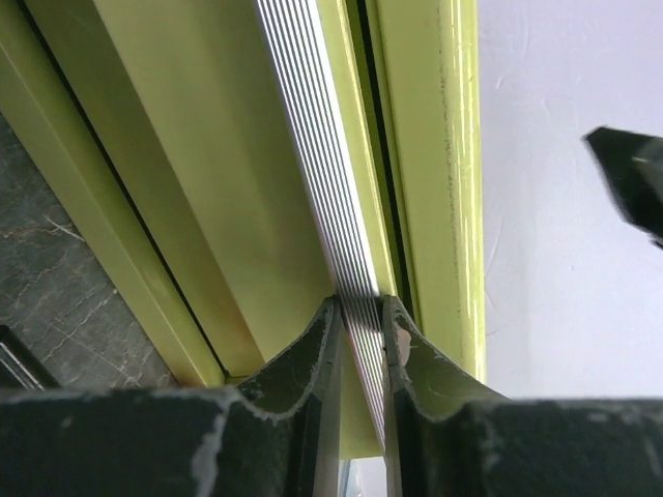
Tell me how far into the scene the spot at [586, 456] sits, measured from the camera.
30 millimeters
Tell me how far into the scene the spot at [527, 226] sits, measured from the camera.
602 millimeters
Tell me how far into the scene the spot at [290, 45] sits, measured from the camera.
101 millimeters
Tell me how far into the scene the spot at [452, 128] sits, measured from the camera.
159 millimeters
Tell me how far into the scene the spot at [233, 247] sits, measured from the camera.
149 millimeters
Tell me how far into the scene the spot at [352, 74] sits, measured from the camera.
108 millimeters
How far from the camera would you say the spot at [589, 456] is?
29 millimeters
